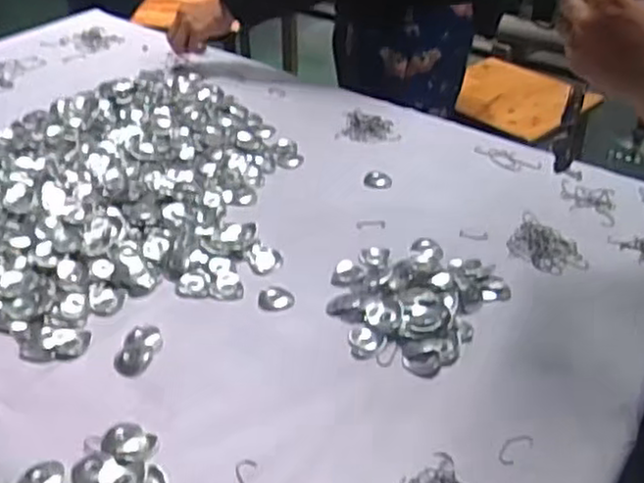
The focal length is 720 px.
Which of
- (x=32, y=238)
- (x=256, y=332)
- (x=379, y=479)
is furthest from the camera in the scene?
(x=32, y=238)

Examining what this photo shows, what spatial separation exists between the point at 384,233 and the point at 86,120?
0.472m

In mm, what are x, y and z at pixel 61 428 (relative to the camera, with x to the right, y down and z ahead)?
(-219, 157, 607)

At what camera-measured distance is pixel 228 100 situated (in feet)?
3.636

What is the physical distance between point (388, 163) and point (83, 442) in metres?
0.545

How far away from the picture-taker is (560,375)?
654mm

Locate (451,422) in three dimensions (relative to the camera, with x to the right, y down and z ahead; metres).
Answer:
(0.112, 0.156, 0.619)

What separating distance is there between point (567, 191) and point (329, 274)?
0.354 m

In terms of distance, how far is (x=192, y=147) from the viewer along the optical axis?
981 mm

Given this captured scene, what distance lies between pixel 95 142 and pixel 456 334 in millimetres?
551

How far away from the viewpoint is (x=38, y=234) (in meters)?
0.784

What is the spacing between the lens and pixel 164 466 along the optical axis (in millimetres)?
580

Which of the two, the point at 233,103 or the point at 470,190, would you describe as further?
the point at 233,103

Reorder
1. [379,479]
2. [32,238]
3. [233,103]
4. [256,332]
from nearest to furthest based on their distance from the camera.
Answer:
[379,479], [256,332], [32,238], [233,103]

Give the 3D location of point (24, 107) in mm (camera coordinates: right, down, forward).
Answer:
(-442, -199, 1071)

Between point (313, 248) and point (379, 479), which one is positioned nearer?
point (379, 479)

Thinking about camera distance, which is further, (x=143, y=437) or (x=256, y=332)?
(x=256, y=332)

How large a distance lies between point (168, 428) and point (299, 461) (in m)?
0.117

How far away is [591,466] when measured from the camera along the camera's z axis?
0.587 metres

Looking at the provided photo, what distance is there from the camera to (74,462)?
0.578m

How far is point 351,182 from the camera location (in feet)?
3.072

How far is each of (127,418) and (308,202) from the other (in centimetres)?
37.5

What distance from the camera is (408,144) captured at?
1.016 meters
